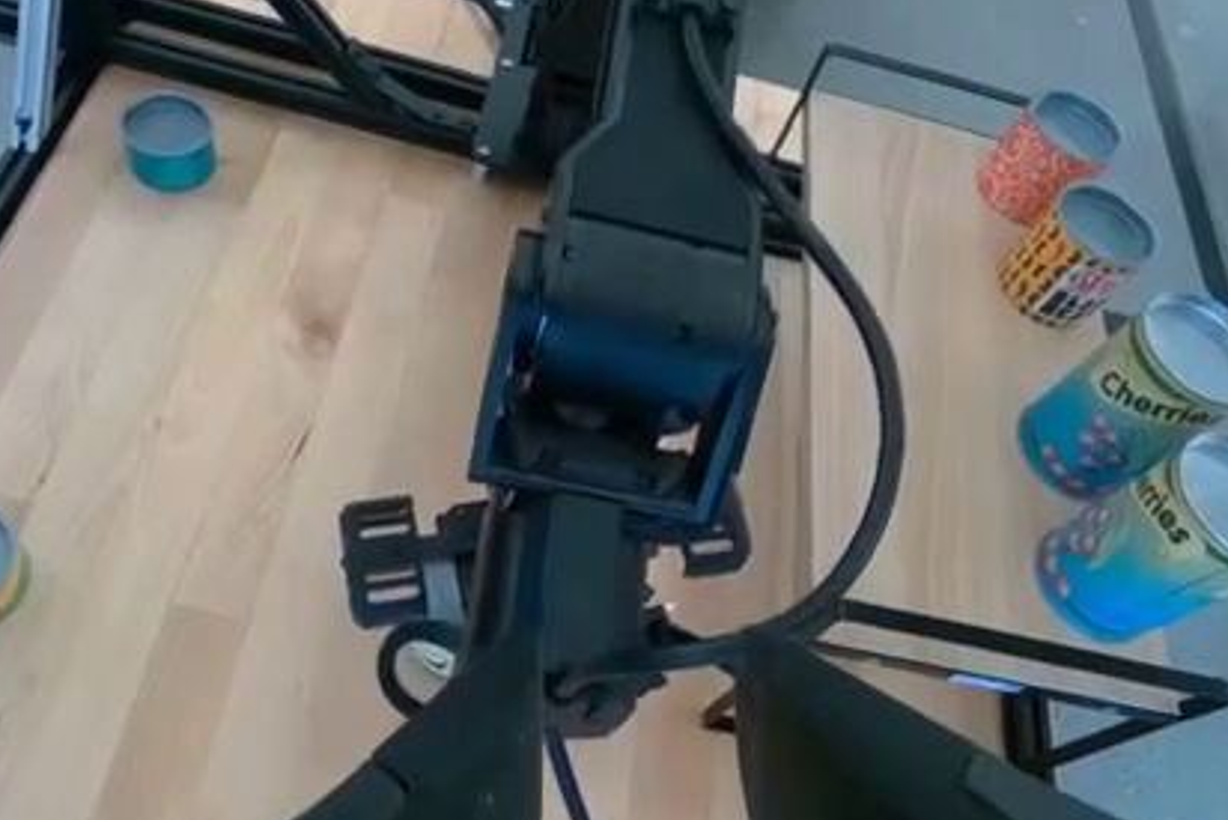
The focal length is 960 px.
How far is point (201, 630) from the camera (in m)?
0.548
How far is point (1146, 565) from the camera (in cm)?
43.7
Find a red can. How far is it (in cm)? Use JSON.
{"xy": [1056, 150], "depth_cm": 58.1}
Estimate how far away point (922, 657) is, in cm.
44.2
